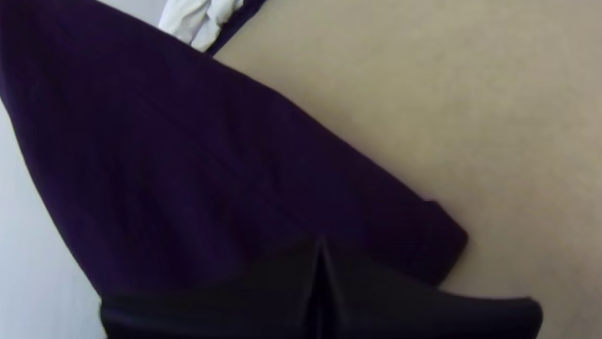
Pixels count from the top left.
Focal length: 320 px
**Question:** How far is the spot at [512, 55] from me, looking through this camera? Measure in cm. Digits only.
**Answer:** 14.2

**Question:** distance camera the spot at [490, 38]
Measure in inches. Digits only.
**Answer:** 6.1

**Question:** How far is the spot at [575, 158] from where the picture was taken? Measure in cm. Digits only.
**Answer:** 10.5

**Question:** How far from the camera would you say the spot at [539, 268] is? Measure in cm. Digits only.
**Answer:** 10.4

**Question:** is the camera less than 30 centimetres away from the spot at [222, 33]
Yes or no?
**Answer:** no

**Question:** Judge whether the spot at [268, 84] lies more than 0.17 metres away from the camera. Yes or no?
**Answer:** yes

